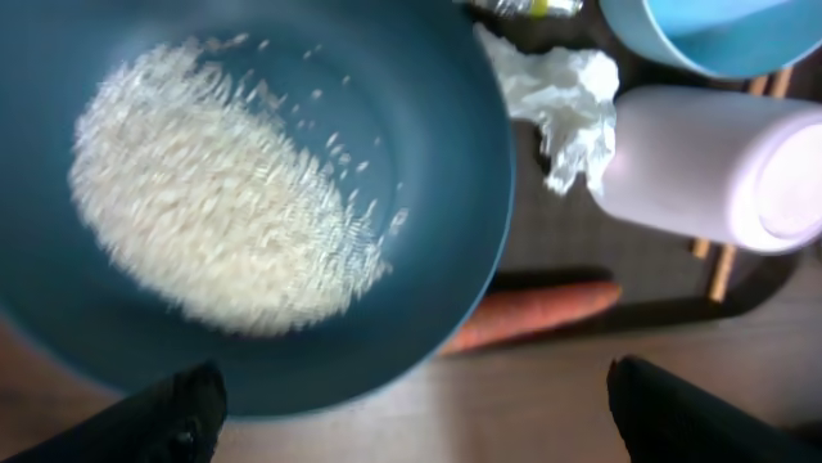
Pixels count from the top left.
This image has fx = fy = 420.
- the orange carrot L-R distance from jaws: right 3 inches
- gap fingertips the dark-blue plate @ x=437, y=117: 5 inches
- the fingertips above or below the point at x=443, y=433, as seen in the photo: above
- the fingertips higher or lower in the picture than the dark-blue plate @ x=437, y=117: lower
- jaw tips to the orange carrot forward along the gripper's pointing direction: 5 inches
